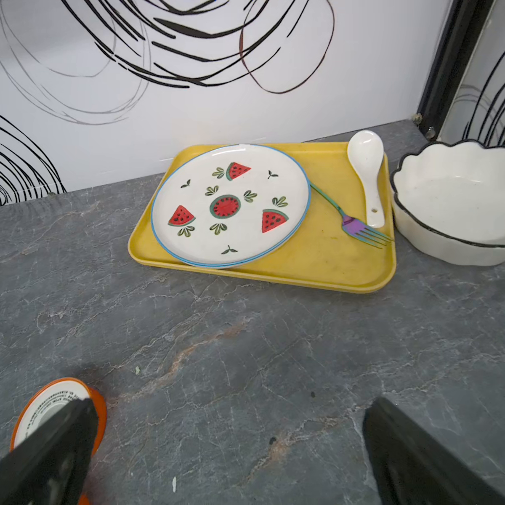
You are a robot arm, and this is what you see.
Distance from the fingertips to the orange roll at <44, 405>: 23.8cm.
